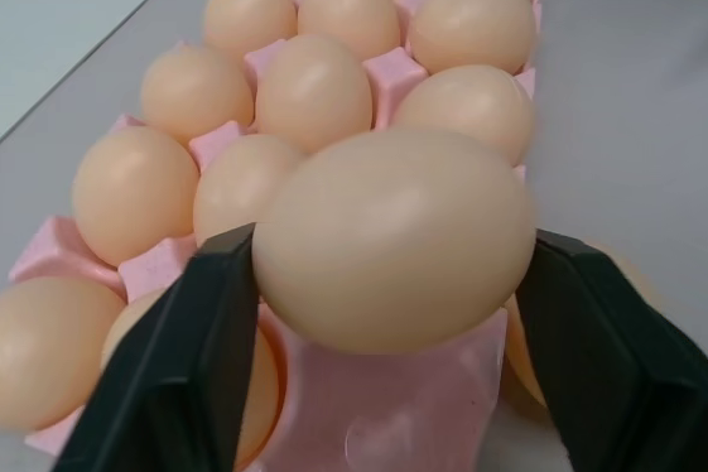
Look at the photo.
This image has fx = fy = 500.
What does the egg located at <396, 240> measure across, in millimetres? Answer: 48 millimetres
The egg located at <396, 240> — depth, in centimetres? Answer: 7.5 centimetres
